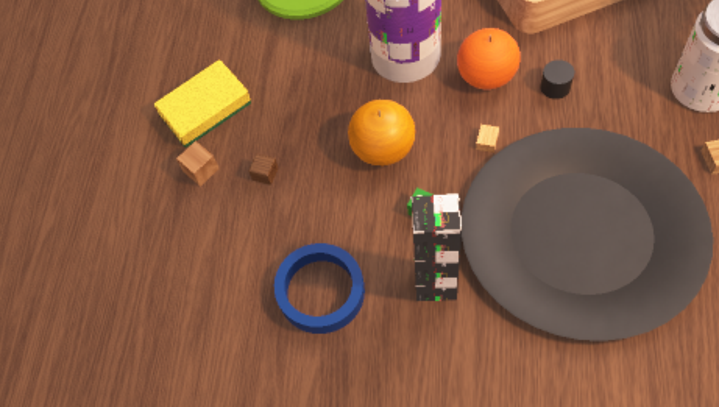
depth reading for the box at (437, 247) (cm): 78.6
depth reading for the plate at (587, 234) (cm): 93.2
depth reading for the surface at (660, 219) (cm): 93.1
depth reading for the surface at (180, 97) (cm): 103.5
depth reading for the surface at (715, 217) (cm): 93.5
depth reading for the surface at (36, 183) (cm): 102.6
